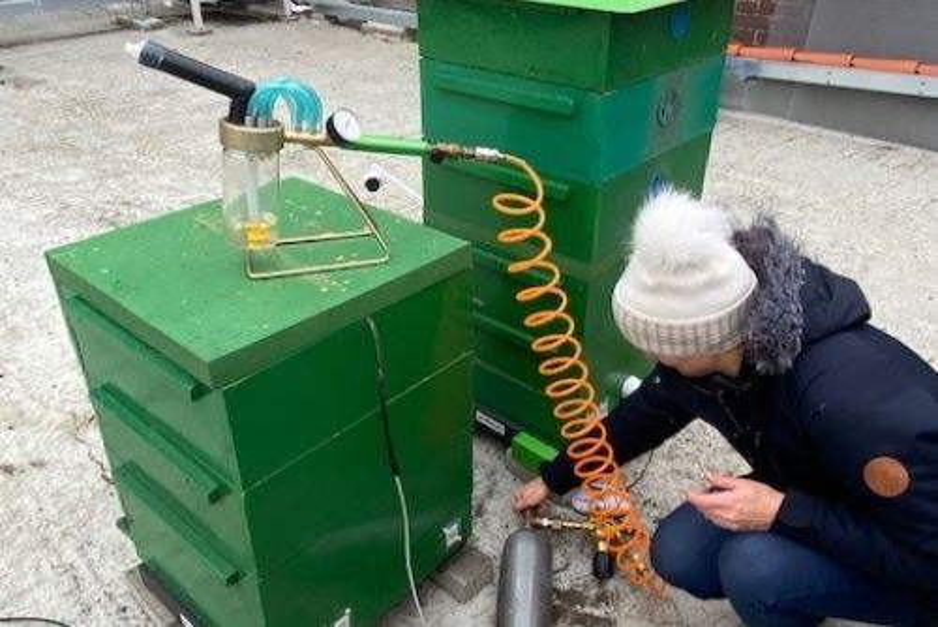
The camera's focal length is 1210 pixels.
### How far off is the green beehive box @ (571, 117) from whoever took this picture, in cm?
229.6 centimeters.

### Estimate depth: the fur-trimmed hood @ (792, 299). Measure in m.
1.882 meters.

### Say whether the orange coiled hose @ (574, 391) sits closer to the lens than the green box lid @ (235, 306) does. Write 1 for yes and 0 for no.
0

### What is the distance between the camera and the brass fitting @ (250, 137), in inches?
76.3 inches.

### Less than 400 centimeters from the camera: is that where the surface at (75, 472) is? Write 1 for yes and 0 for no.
1

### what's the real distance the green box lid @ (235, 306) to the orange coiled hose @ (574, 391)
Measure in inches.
35.5 inches.

